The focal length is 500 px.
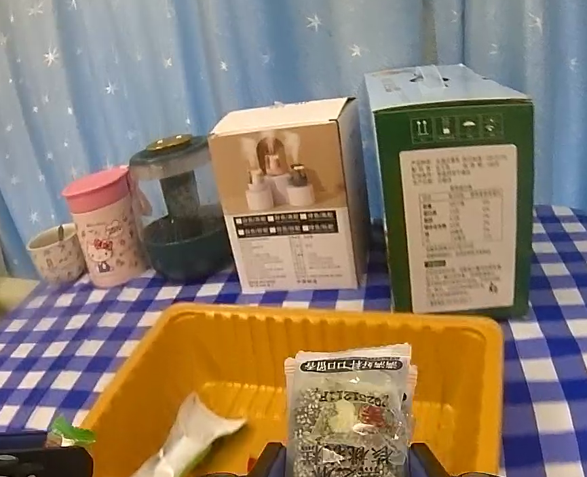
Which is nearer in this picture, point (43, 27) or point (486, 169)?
point (486, 169)

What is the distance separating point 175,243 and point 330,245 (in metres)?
0.190

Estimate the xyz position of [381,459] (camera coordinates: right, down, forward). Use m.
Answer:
(0.023, 0.059, 0.125)

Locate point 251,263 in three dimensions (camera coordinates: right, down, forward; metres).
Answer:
(-0.046, 0.027, 0.556)

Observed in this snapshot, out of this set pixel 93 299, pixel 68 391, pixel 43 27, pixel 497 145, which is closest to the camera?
pixel 497 145

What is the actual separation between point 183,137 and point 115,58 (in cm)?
41.1

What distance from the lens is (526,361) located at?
0.380 metres

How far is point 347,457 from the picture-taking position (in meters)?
0.127

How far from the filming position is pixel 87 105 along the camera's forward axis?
3.167ft

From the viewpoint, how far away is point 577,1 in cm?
55.3

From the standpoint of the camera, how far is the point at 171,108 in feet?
2.858

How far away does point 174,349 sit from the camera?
407 millimetres

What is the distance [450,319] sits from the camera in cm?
34.2

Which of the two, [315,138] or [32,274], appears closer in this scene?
[315,138]

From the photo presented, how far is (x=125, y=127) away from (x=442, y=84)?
686 millimetres

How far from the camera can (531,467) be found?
0.289 m

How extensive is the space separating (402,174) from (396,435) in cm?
29.1

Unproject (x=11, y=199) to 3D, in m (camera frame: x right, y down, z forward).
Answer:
(-0.747, -0.134, 1.201)

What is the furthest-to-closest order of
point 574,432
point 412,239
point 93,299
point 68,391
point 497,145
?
point 93,299
point 68,391
point 412,239
point 497,145
point 574,432

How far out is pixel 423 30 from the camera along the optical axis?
0.639 metres

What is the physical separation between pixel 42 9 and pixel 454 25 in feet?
2.582

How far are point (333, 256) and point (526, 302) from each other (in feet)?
0.660

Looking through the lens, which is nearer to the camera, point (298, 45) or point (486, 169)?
point (486, 169)
